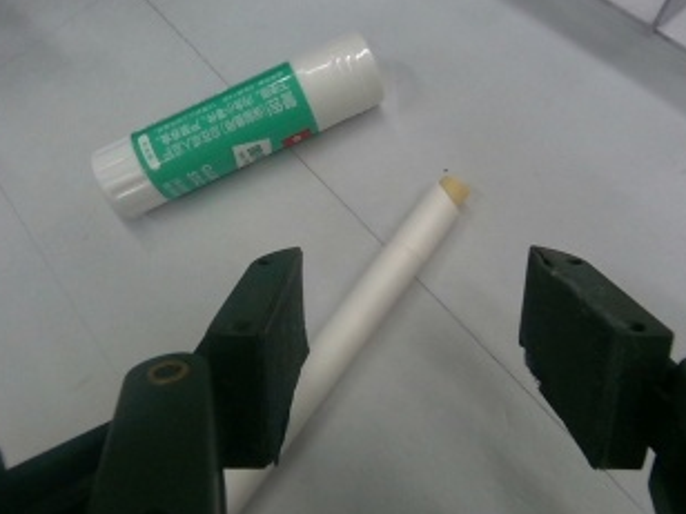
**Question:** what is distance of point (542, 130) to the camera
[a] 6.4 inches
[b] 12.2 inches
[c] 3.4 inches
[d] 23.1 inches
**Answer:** [a] 6.4 inches

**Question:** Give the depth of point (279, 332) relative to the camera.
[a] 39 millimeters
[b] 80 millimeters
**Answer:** [b] 80 millimeters

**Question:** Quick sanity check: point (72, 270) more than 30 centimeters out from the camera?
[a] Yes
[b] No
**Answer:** [b] No

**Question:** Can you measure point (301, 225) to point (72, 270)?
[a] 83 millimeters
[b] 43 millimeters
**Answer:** [a] 83 millimeters

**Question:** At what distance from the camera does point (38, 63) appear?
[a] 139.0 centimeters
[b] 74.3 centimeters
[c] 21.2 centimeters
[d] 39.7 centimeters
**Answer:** [c] 21.2 centimeters

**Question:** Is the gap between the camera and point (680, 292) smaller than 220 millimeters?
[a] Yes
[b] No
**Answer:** [a] Yes

